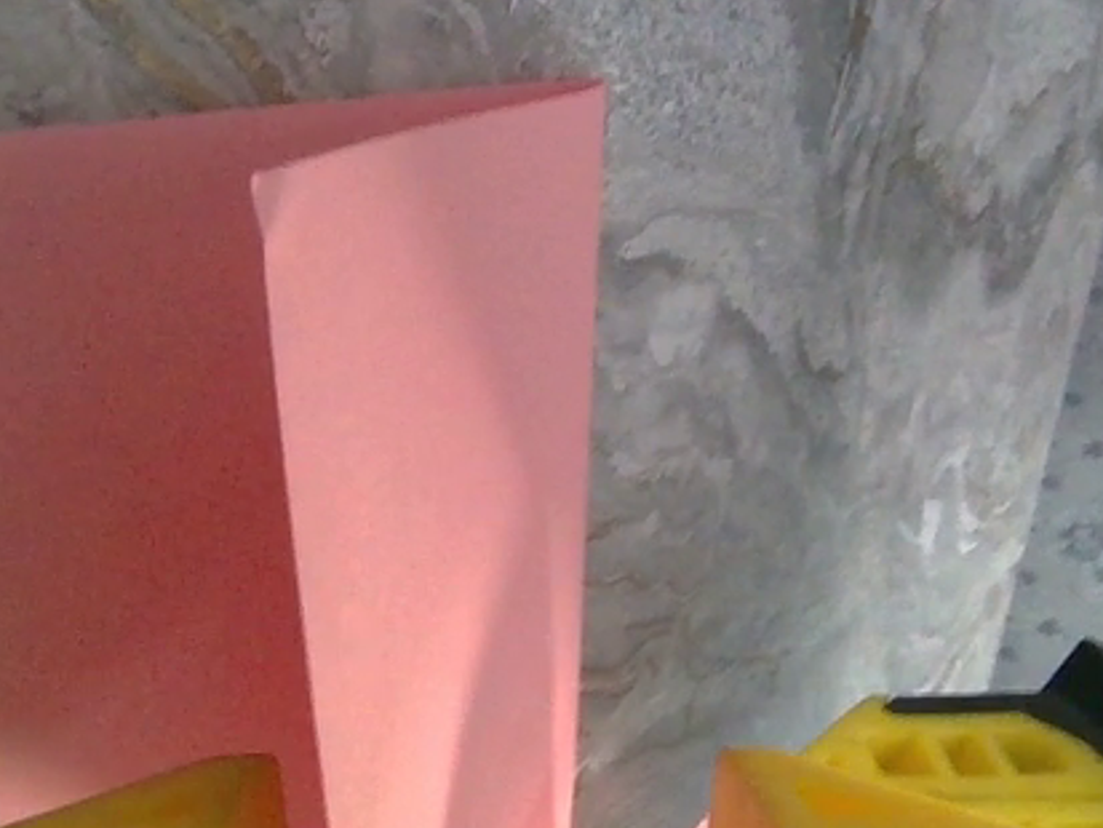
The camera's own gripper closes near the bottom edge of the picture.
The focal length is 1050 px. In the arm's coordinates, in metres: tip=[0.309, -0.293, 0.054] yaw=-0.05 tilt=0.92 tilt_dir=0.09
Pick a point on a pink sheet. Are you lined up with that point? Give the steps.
Pink sheet: pixel (118, 466)
Where the gripper would land if lowered straight down: (210, 659)
Error right in the picture ≈ -0.017 m
Error up in the picture ≈ 0.032 m
Picture right, in the arm's axes = (cos(yaw), sin(yaw)) = (cos(-0.05), sin(-0.05)) = (0.999, -0.050)
Picture up, in the arm's axes = (-sin(yaw), cos(yaw)) = (0.050, 0.999)
Move = error right * picture right + error up * picture up = -0.017 * (0.999, -0.050) + 0.032 * (0.050, 0.999) = (-0.015, 0.033) m
Target = tip + move = (0.309, -0.293) + (-0.015, 0.033) = (0.294, -0.260) m
Length of the move = sqrt((-0.015)^2 + 0.033^2) = 0.036 m
Lined up (within 0.02 m)? 0.036 >= 0.02, so no
